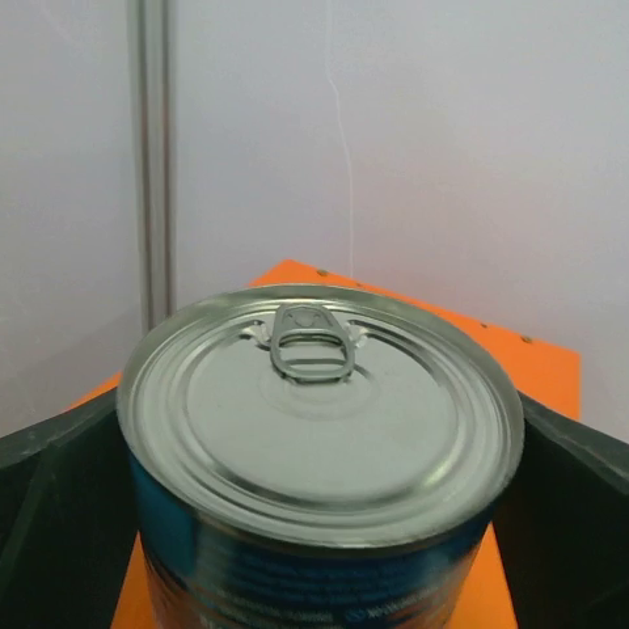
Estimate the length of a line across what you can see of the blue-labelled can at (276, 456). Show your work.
Physical span ~ 7.3 cm
Edges: (131, 456), (519, 456)
Apparent span = 519 - 131 = 388 px
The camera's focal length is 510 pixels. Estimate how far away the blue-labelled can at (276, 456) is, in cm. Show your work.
Distance from the camera = focal length * physical span / apparent span = 510 * 7.3 / 388 = 9.6 cm
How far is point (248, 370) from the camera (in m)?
0.109
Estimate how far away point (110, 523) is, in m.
0.115
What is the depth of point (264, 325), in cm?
12.3
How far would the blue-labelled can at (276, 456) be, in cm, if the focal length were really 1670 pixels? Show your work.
Distance from the camera = focal length * physical span / apparent span = 1670 * 7.3 / 388 = 31.4 cm
